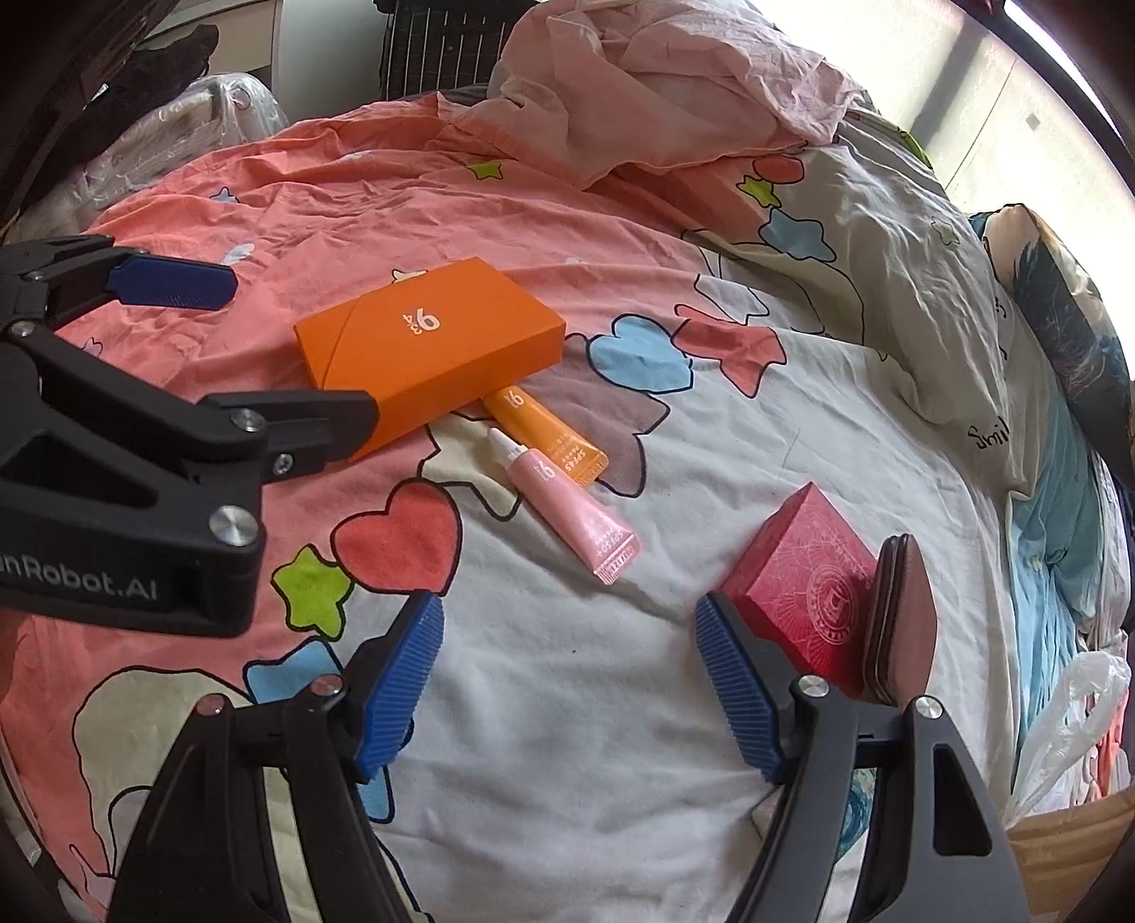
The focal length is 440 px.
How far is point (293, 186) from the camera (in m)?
0.25
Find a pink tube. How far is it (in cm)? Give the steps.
Pixel: (581, 520)
Edge pixels: (491, 430), (626, 565)
Apparent size = sqrt((626 - 491)^2 + (565 - 430)^2) = 191 px
True size ≈ 7.4 cm
Depth = focal length * true size / apparent size = 440 * 7.4 / 191 = 17.0 cm
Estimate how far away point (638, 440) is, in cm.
19.2
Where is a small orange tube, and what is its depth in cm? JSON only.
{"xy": [518, 412], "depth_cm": 17.5}
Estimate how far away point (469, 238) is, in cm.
24.0
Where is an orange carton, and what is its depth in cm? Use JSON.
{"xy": [443, 338], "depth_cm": 15.6}
